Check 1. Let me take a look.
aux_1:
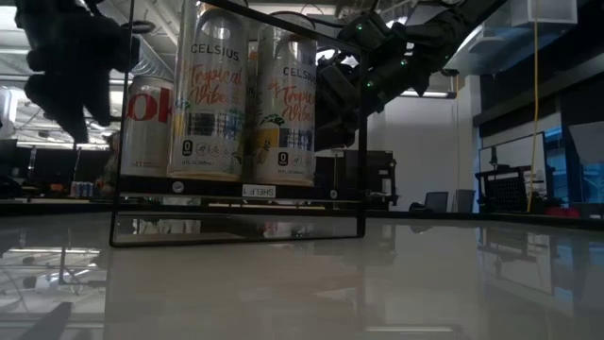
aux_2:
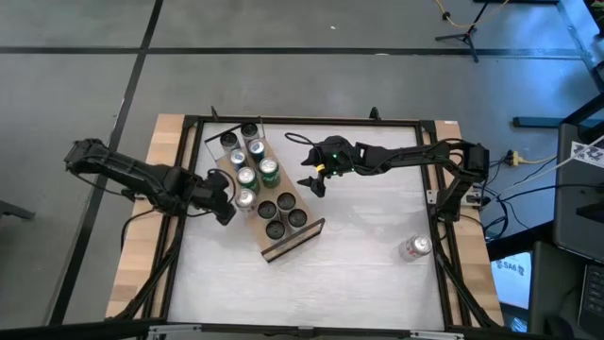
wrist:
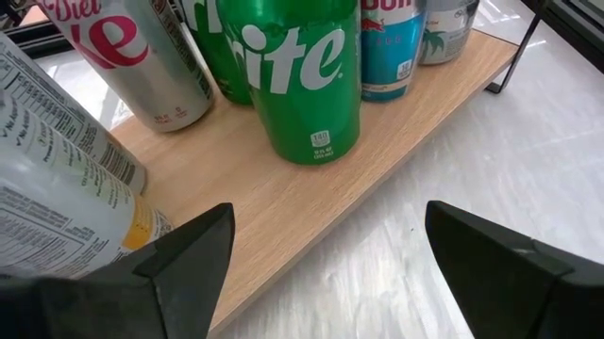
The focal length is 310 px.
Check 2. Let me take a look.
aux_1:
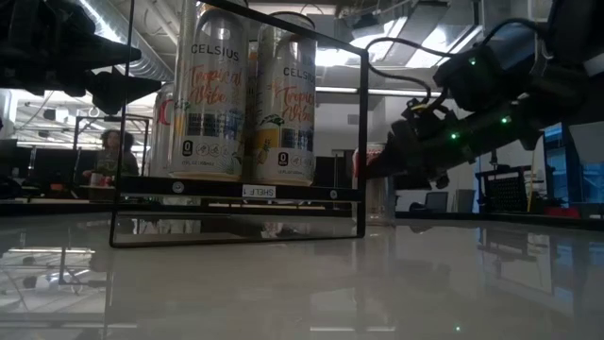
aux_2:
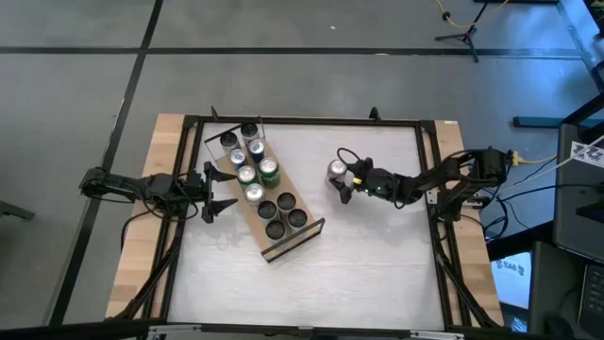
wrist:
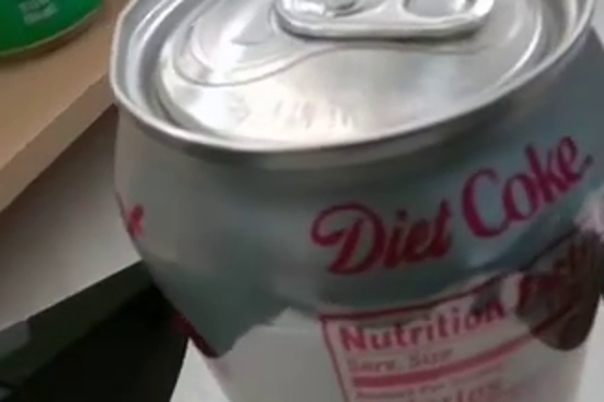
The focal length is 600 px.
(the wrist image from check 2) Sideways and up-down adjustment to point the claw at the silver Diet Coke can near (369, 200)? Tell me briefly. It needs 0.008m to the left and 0.032m up.
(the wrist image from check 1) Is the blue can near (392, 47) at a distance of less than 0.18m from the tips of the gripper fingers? Yes
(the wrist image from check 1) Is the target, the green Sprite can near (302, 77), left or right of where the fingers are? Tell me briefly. For the green Sprite can near (302, 77), it's left.
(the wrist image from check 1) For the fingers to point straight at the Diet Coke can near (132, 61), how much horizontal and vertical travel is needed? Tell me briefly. You'd go 0.113m to the left and 0.053m up.
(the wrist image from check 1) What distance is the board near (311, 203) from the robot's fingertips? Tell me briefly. About 0.084m.
